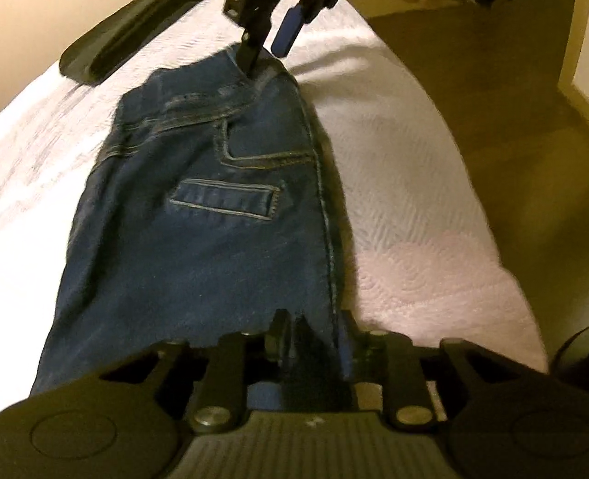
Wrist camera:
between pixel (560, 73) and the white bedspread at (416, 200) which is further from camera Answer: Pixel (560, 73).
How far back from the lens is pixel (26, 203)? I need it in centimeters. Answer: 38.9 centimeters.
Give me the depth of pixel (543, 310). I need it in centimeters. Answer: 73.0 centimeters.
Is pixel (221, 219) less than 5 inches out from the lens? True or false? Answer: False.
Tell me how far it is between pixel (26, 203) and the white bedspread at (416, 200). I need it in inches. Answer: 19.9 inches.
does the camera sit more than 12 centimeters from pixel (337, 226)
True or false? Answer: True.
